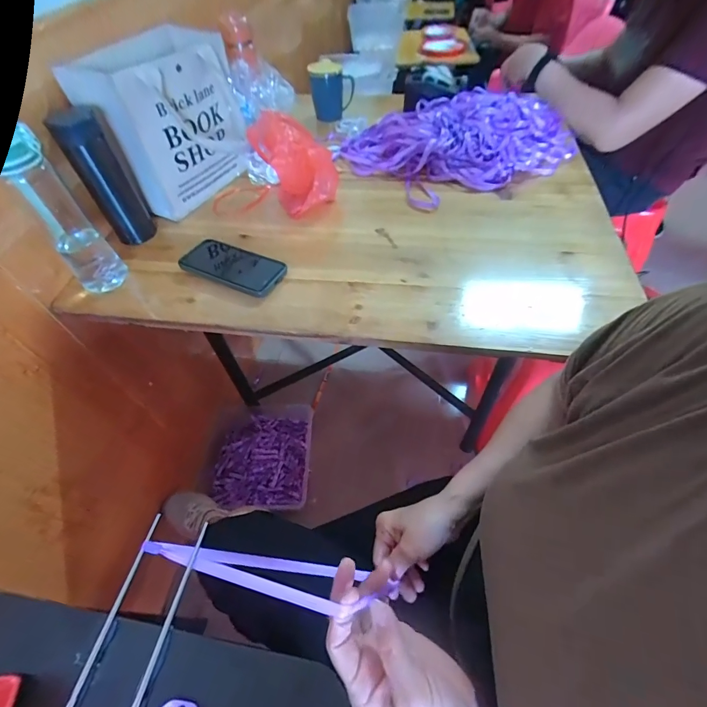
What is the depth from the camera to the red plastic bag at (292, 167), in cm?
64.0
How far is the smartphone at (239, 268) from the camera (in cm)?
58.2
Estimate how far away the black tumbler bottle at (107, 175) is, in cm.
58.9
